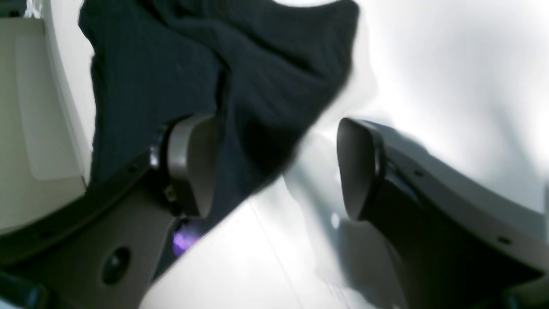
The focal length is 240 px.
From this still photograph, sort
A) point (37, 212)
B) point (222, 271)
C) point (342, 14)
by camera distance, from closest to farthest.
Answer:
point (342, 14) < point (222, 271) < point (37, 212)

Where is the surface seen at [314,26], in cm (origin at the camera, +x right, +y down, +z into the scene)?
(1.9, -6.2, 11.5)

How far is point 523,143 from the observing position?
2.87 inches

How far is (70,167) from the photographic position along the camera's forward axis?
645 mm

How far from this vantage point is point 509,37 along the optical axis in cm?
7.1

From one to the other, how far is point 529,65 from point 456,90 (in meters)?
0.019

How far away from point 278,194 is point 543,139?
11.6 cm

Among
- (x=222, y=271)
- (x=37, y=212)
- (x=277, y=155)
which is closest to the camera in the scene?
(x=277, y=155)

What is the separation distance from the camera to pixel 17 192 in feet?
1.813

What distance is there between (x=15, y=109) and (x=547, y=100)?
94.4 centimetres

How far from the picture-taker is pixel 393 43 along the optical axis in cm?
9.2

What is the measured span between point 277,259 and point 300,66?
0.404 ft

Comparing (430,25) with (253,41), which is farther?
(253,41)

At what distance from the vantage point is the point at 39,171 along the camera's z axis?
1.968 ft

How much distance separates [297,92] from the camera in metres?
0.126

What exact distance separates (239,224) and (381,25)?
15.3 cm

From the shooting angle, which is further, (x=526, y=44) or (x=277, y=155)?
(x=277, y=155)

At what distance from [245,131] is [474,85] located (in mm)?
117

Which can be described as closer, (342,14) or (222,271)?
(342,14)

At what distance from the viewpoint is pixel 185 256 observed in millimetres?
255

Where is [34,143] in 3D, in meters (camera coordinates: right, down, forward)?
(-0.639, -0.029, 0.616)

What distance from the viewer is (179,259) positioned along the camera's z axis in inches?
10.43

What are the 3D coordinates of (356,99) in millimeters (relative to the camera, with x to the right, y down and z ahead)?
(37, -25, 107)
